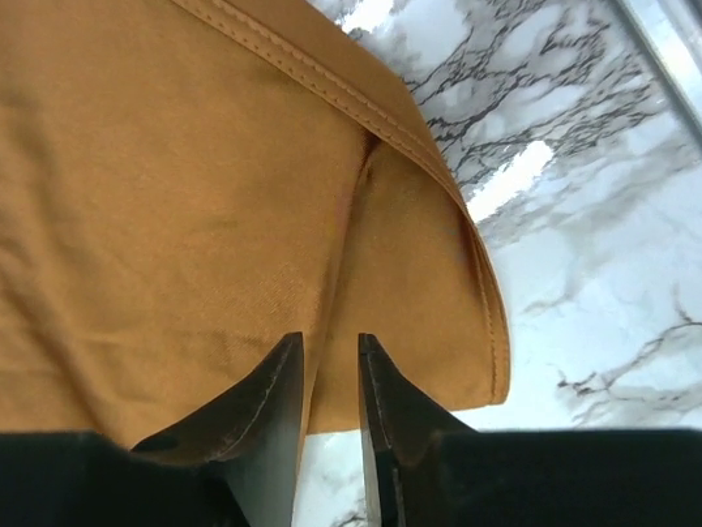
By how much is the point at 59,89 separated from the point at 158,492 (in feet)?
0.55

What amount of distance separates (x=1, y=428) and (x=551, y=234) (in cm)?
24.0

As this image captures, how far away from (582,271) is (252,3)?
5.75 inches

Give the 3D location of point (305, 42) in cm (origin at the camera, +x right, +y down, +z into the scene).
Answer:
(-1.3, -6.5, 15.2)

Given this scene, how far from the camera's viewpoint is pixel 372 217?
18.3cm

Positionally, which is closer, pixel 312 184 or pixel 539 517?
pixel 539 517

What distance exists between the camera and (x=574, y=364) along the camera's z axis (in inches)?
8.08

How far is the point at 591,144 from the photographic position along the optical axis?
0.17m

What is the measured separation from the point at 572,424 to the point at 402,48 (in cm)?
16.6

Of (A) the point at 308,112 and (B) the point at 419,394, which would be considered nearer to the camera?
(B) the point at 419,394

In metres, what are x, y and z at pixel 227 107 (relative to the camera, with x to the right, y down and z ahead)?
(-0.041, -0.052, 0.171)

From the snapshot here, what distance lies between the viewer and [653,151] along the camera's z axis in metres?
0.18

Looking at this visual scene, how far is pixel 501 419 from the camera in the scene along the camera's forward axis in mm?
214

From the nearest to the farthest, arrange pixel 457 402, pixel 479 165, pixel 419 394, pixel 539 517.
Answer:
pixel 539 517 → pixel 419 394 → pixel 479 165 → pixel 457 402

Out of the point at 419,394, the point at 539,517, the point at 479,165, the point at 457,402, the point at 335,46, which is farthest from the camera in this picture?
the point at 457,402

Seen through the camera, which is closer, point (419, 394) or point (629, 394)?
point (419, 394)

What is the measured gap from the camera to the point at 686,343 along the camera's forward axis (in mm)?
202

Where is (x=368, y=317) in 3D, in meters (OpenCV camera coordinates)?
(0.007, 0.021, 0.197)

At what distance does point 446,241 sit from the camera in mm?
185

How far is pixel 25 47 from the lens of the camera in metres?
0.17

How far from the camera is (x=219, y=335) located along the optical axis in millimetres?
198

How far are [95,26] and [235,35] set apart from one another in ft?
0.16

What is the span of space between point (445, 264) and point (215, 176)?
3.45 inches
